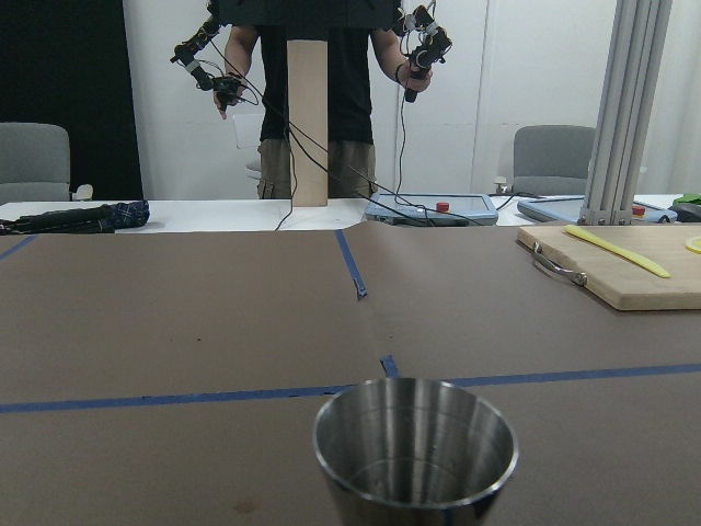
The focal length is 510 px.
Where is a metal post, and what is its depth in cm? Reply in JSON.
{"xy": [629, 110], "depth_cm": 69.3}
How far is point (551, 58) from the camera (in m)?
2.57
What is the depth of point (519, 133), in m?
2.47
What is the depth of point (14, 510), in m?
0.24
